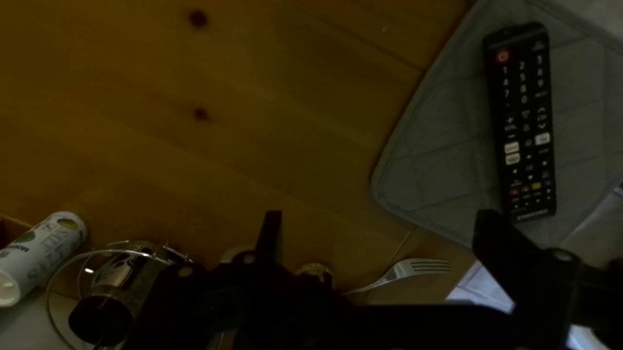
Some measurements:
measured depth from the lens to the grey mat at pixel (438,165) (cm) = 31.8
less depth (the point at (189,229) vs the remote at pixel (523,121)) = remote at pixel (523,121)
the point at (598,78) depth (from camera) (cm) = 27.8
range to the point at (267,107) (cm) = 30.8
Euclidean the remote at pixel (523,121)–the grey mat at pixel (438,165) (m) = 0.074
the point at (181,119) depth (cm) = 31.6
